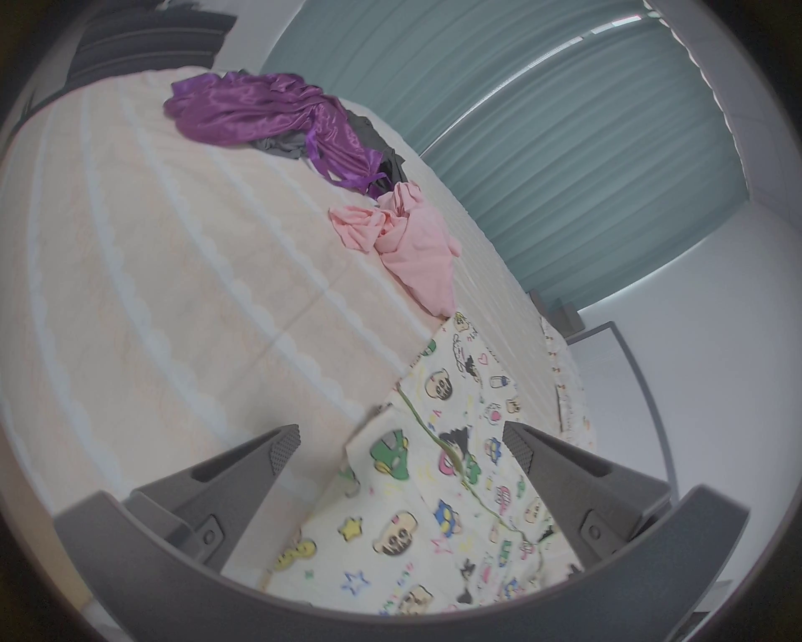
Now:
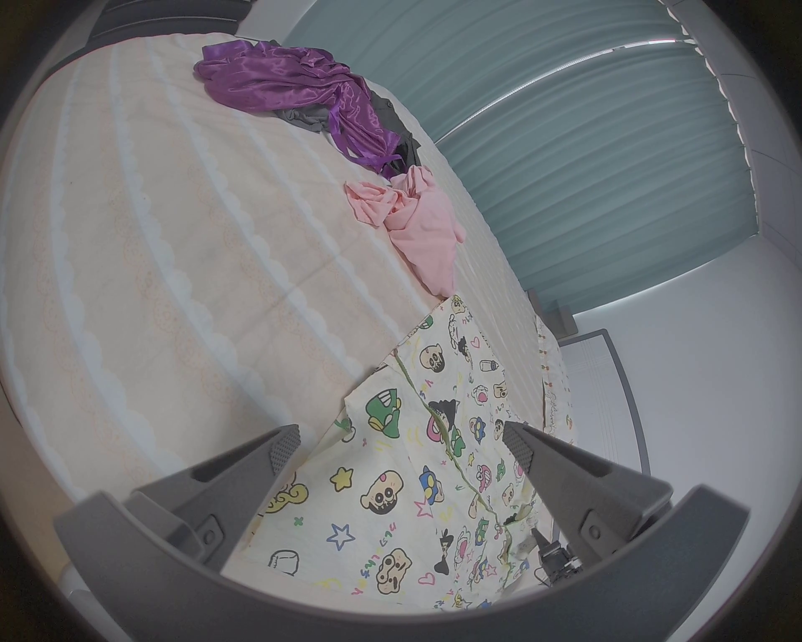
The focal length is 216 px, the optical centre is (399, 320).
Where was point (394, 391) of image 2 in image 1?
[399, 432]
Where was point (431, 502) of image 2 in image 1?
[449, 534]
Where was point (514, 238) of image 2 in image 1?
[510, 240]
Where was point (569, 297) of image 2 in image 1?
[571, 293]
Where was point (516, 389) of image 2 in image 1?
[529, 399]
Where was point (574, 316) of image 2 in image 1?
[579, 312]
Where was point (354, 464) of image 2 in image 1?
[363, 512]
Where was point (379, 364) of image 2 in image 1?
[382, 402]
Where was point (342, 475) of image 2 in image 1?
[351, 525]
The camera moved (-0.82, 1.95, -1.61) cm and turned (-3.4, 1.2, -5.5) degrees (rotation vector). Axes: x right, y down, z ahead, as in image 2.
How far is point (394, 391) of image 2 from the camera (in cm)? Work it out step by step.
Same point in image 1: (399, 432)
Lens distortion: small
With the camera's turn undone = (399, 432) rotated by (3.4, -1.2, 5.5) degrees = (385, 416)
Parallax in y = 416 - 391 = 25 px
Pixels from centre = 416 - 320 = 96 px
Depth = (focal length · move down - pixels from centre · move ahead) / parallax = (216 · 1.95 - 96 · (-1.61)) / 25 = (421.2 - (-154.56)) / 25 = 575.76 / 25 = 23.0 cm
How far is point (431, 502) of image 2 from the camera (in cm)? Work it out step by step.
Same point in image 1: (449, 534)
Lens distortion: too large to triangulate
Estimated depth ≈ 20.0 cm
